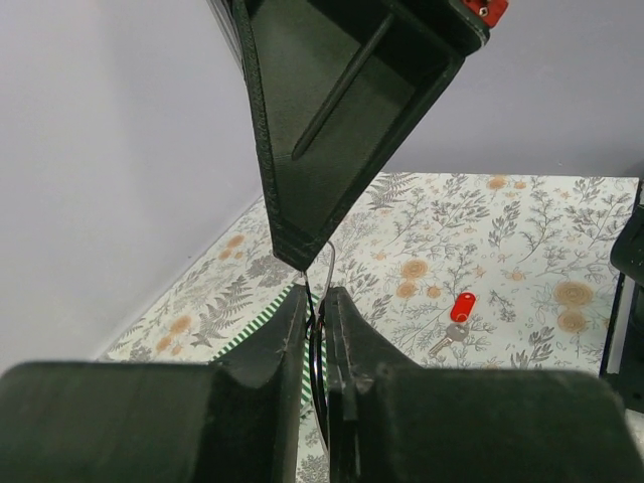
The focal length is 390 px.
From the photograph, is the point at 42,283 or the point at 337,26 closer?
the point at 337,26

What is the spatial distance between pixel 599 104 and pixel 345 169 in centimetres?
62.8

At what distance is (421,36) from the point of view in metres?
0.106

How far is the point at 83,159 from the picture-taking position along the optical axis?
659mm

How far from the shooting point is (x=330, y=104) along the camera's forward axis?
0.376 feet

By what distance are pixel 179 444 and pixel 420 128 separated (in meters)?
0.793

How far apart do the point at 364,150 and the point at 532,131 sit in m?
0.643

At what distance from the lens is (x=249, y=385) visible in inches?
1.58

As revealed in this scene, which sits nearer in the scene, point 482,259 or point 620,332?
point 620,332

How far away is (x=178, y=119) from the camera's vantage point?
78.2 cm

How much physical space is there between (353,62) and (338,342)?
78 millimetres

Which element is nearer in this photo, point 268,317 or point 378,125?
point 378,125

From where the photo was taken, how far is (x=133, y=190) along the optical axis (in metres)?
0.732

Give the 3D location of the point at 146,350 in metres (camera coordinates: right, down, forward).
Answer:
(-0.305, 0.178, 0.665)

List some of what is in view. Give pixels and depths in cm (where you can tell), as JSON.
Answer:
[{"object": "red-tagged key", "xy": [461, 307], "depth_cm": 49.7}, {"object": "thin silver keyring", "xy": [329, 263]}]

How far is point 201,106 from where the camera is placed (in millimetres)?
817

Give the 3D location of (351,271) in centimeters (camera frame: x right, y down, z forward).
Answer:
(4.3, 3.9, 62.7)

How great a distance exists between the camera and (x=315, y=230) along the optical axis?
12.5cm
